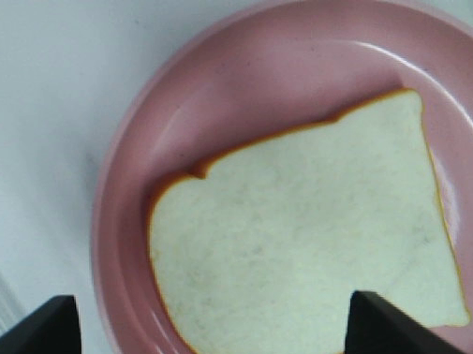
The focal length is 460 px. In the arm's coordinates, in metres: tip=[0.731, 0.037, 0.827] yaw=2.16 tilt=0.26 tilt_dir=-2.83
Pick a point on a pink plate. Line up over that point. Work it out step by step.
Pink plate: pixel (283, 65)
Going straight down, the gripper lands at: (195, 258)
Error right in the image ≈ 0.038 m
Error up in the image ≈ 0.083 m
Image right, in the arm's axes = (cos(yaw), sin(yaw)) = (cos(2.16), sin(2.16)) = (-0.556, 0.831)
Image up, in the arm's axes = (-sin(yaw), cos(yaw)) = (-0.831, -0.556)
Move = error right × image right + error up × image up = 0.038 × (-0.556, 0.831) + 0.083 × (-0.831, -0.556) = (-0.090, -0.015) m
Goal = tip + move = (0.731, 0.037) + (-0.090, -0.015) = (0.641, 0.022) m
Distance to move = √((-0.090)² + (-0.015)²) = 0.091 m
Lined up before moving (within 0.02 m)? 0.091 ≥ 0.02, so no
